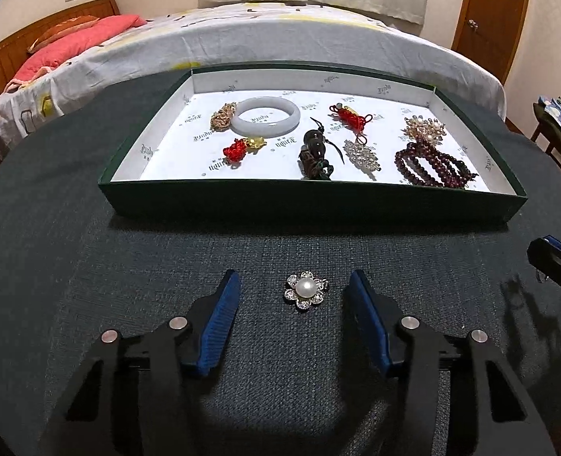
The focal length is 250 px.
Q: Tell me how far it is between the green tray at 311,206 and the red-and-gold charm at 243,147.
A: Approximately 8.3 cm.
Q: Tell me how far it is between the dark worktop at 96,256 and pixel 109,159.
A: Approximately 11.6 cm.
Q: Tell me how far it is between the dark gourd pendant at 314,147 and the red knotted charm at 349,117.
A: Approximately 7.1 cm.
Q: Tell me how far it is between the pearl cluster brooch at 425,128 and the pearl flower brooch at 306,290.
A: Approximately 21.0 cm.
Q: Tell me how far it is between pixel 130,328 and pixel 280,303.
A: Approximately 8.6 cm.
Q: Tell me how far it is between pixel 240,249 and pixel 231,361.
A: Approximately 6.3 cm.
